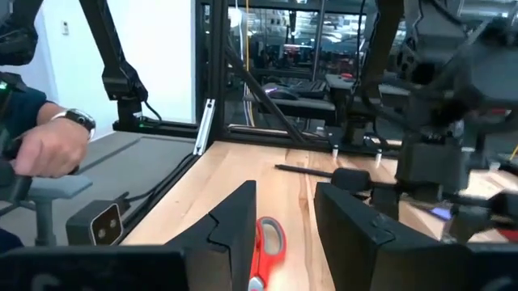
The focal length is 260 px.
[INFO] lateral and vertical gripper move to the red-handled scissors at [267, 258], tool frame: left by 7 mm; down by 162 mm
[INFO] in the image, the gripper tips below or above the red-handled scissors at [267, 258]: above
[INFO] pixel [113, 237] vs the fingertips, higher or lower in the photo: lower
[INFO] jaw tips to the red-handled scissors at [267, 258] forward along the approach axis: 131 mm
